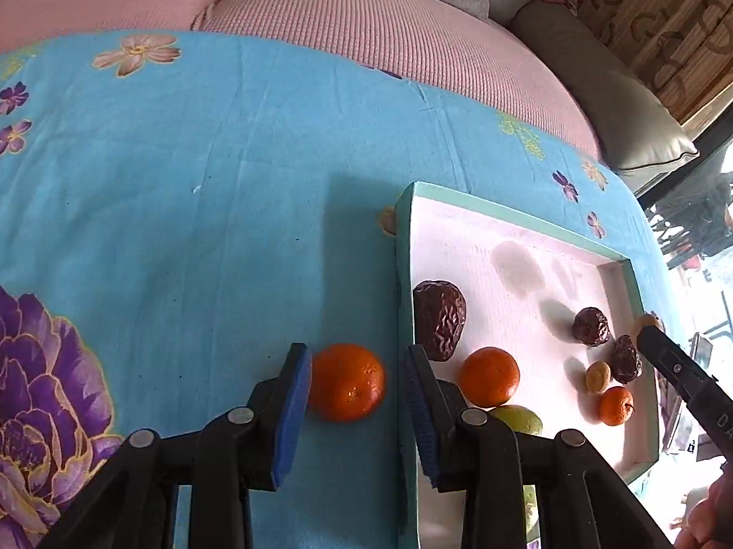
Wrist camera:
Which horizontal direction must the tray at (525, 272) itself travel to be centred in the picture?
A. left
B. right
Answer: A
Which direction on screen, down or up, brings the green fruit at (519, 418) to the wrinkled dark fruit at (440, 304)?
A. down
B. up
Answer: B
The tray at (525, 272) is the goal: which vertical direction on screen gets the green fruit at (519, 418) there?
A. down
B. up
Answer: B
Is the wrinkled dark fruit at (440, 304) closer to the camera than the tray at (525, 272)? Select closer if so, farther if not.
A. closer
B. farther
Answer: A
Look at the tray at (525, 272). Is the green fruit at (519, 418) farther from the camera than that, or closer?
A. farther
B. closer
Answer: B
